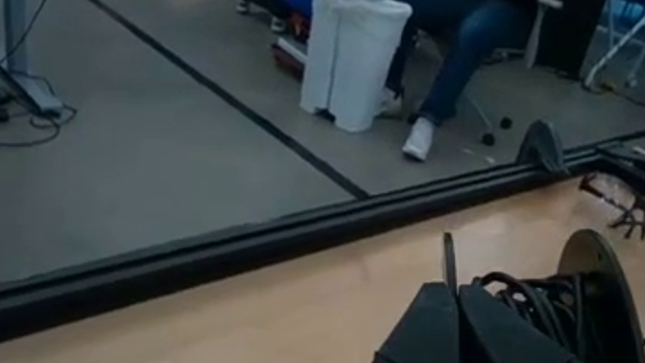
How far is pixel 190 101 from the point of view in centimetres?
270.8

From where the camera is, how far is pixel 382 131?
2.896m

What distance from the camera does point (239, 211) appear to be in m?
1.957

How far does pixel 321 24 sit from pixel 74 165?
4.129 feet

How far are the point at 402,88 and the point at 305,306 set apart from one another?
280.1 centimetres

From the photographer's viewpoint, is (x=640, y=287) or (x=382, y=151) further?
(x=382, y=151)

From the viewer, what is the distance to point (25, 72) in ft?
8.391

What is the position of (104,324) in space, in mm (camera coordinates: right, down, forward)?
(-109, 73, 308)

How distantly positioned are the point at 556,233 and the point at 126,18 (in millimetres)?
3586

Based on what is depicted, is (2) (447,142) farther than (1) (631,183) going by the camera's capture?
Yes

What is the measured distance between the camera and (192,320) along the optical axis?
321 mm

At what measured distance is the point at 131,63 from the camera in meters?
2.991

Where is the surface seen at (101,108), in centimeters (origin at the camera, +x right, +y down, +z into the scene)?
(-86.7, -28.9, 246.0)

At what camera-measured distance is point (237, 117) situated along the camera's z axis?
2.673m

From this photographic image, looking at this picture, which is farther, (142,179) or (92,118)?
(92,118)

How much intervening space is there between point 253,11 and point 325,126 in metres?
1.993

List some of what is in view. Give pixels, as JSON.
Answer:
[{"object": "round black disc", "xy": [601, 317]}]

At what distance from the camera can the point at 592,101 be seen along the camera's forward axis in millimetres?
4023
